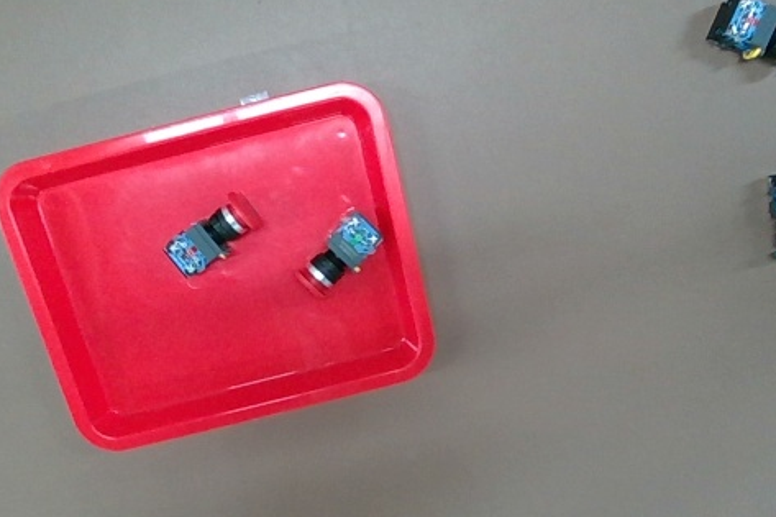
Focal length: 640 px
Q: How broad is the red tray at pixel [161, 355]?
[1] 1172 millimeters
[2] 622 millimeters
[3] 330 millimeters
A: 3
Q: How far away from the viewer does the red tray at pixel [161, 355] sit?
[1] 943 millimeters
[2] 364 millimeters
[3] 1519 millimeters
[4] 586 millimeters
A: 4
